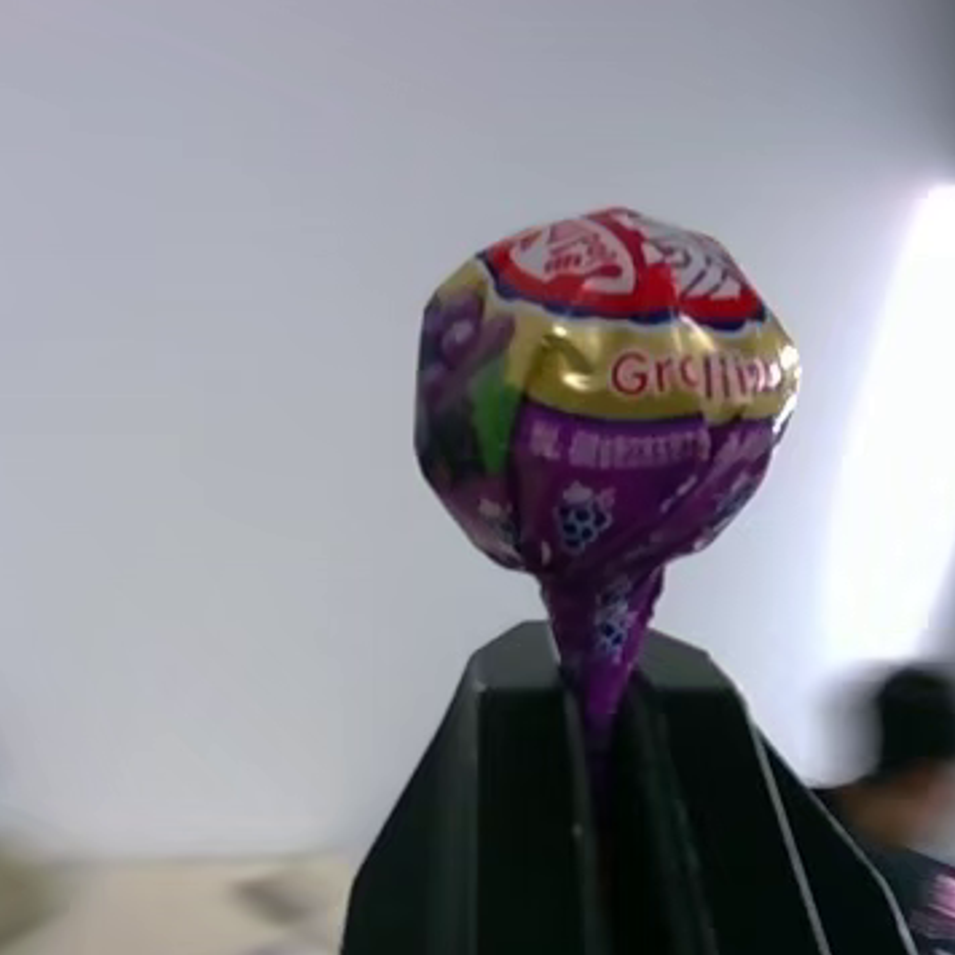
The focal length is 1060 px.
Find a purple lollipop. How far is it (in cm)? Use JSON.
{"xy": [607, 384], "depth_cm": 7.0}
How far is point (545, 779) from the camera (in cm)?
6.9
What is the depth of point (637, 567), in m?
0.08
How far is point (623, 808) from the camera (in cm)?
7.2
